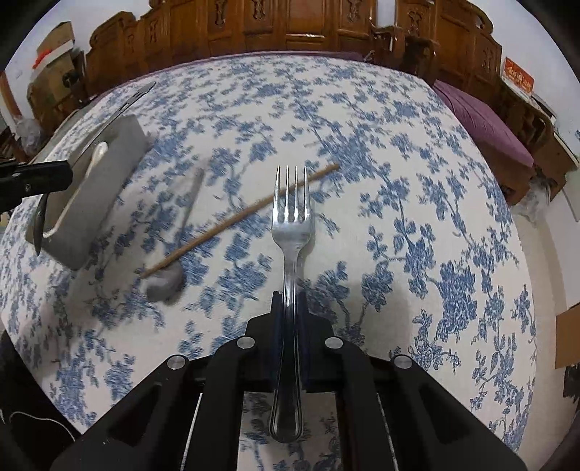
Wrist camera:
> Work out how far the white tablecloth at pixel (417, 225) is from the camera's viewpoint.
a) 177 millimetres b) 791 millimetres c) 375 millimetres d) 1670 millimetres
a)
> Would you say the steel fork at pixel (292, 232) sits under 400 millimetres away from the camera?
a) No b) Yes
b)
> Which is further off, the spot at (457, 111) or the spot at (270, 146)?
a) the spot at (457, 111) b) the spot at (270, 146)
a)
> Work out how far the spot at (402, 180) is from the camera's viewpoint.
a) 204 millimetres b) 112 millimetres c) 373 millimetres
a)
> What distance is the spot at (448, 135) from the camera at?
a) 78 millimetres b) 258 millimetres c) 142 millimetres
b)
